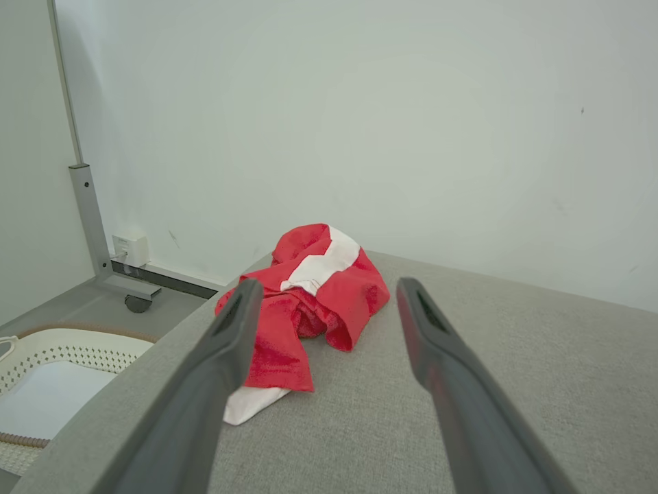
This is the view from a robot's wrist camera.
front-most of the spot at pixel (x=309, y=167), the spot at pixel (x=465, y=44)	spot at pixel (x=465, y=44)
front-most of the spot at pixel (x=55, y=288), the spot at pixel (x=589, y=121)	spot at pixel (x=589, y=121)
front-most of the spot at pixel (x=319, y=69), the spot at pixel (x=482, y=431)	spot at pixel (x=482, y=431)
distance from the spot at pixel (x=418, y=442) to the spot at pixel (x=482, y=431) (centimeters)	20.8
